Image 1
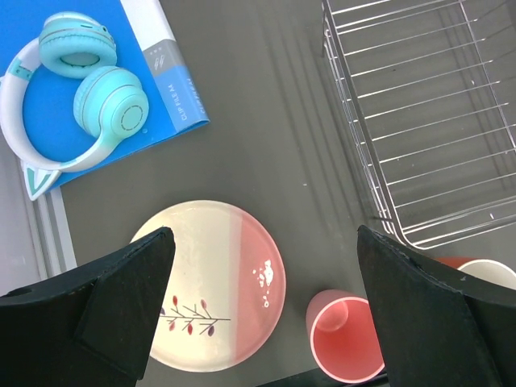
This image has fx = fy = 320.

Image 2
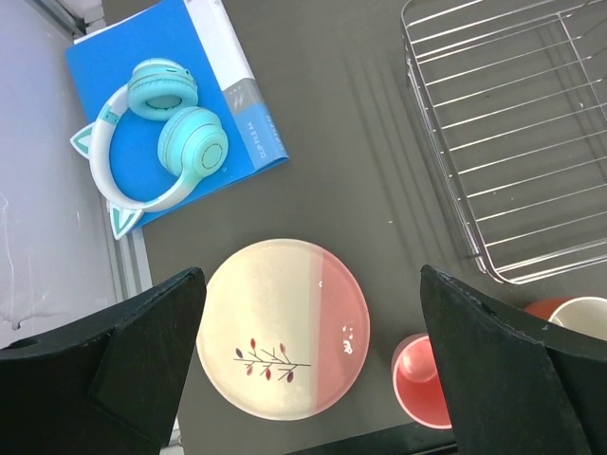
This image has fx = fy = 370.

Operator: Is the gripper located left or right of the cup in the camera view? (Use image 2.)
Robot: left
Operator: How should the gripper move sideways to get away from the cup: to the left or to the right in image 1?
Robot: left
